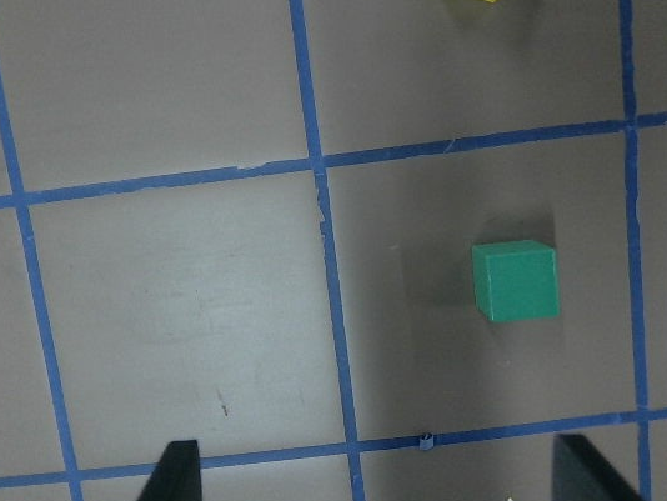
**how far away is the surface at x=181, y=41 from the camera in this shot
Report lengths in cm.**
~43.8 centimetres

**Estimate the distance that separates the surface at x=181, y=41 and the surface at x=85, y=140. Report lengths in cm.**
~10.8 centimetres

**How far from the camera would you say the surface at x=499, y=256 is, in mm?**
~415 millimetres

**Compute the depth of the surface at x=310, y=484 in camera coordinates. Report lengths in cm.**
~49.8 centimetres

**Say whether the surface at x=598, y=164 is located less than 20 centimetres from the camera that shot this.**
no

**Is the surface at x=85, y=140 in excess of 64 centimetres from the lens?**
no

